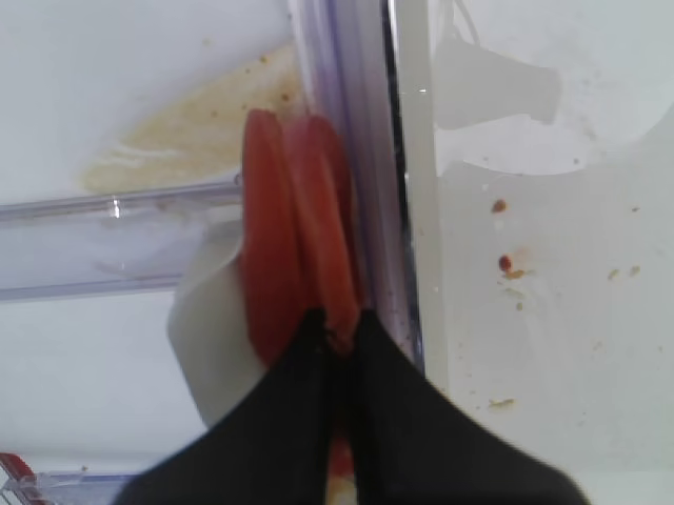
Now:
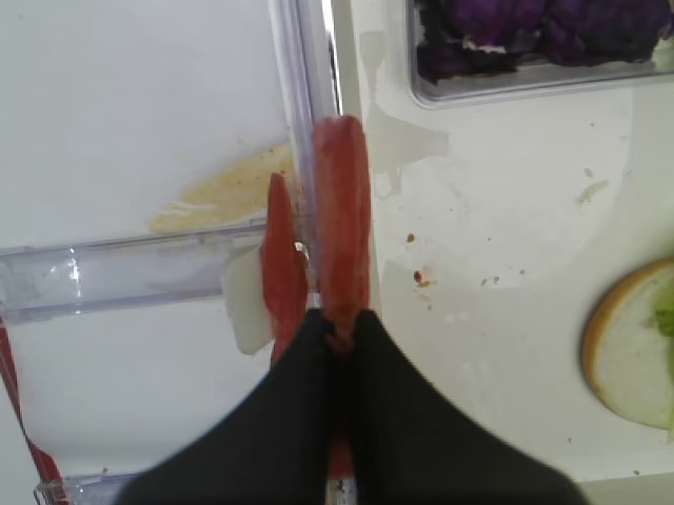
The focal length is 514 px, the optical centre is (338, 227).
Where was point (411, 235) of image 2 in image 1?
[500, 201]
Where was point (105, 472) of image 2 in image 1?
[86, 471]
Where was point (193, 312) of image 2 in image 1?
[165, 303]
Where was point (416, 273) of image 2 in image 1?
[503, 258]
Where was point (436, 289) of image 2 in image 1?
[533, 282]
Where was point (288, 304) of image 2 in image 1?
hidden
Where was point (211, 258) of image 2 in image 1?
[181, 231]
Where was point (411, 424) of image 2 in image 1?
on the gripper
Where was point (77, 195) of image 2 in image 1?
out of view
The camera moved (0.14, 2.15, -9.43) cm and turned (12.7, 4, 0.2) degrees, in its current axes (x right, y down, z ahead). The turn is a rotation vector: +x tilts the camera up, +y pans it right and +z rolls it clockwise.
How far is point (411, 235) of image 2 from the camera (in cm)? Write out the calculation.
Same point in image 1: (500, 201)
Lens distortion: small
Corrected for the turn = (500, 201) rotated by (-12.7, -4, -0.2) degrees = (463, 315)
Disparity in y = 315 - 235 = 80 px
Pixels from centre = 315 - 227 = 88 px
Depth = (focal length * move down - pixels from centre * move ahead) / disparity = (514 * 2.15 - 88 * (-9.43)) / 80 = (1105.1 - (-829.84)) / 80 = 1934.94 / 80 = 24.2 cm
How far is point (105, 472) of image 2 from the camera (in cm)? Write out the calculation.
Same point in image 1: (86, 471)
Lens distortion: small
Corrected for the turn = (86, 471) rotated by (-12.7, -4, -0.2) degrees = (-2, 646)
Disparity in y = 646 - 472 = 174 px
Pixels from centre = 646 - 227 = 419 px
Depth = (focal length * move down - pixels from centre * move ahead) / disparity = (514 * 2.15 - 419 * (-9.43)) / 174 = (1105.1 - (-3951.17)) / 174 = 5056.27 / 174 = 29.1 cm
